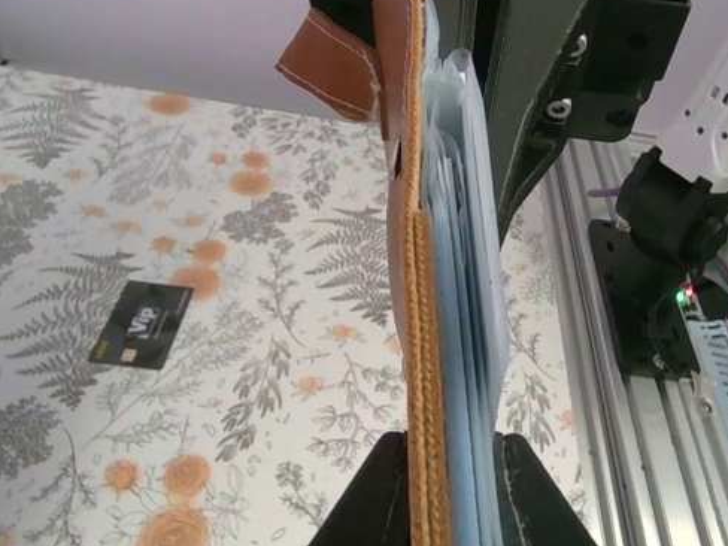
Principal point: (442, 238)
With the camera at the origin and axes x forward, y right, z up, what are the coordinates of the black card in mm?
(490, -231, -73)
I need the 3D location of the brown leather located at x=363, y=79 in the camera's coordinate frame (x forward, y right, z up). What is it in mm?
(169, -21, 41)
